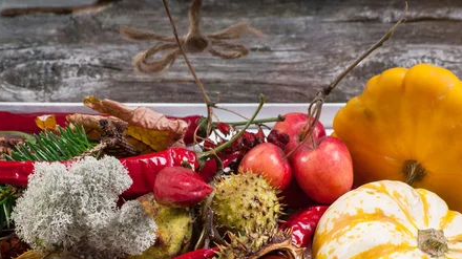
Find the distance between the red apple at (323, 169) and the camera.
around 21 in
